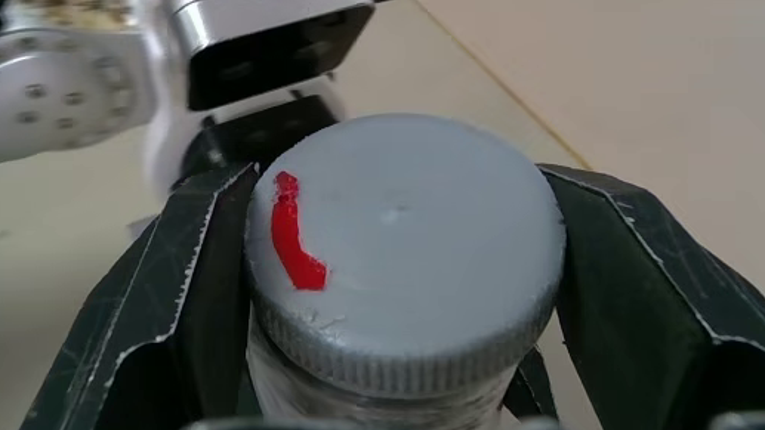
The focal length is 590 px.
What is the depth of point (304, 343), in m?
0.074
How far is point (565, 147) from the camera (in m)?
0.356
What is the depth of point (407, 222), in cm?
8.4
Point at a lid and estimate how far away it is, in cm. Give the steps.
Location: (401, 241)
Opposite edges: (247, 256), (563, 256)
Size in the image = 563 - 247 = 316 px
Physical size ≈ 4.4 cm
Distance = focal length · physical size / size in the image = 590 · 4.4 / 316 = 8.2 cm
